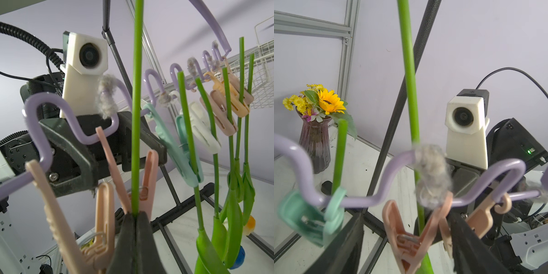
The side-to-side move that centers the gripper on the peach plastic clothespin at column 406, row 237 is 0.1 cm to the left.
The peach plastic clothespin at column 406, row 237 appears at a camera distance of 10.0 cm.
